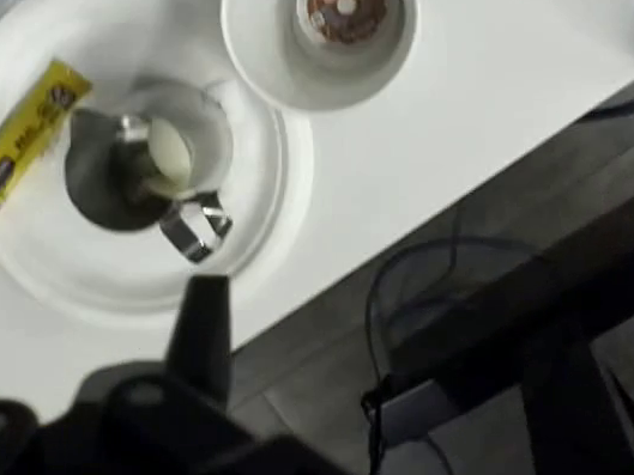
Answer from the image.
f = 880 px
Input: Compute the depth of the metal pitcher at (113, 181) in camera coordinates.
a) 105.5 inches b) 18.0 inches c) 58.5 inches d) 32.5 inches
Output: b
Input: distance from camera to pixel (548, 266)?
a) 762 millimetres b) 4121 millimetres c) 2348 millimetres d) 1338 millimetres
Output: d
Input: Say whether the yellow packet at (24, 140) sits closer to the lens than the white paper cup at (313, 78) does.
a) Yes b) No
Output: b
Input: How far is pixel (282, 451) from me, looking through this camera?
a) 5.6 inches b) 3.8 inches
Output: b
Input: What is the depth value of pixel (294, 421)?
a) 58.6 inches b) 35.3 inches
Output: a
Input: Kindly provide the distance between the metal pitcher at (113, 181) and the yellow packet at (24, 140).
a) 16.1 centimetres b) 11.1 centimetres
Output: b
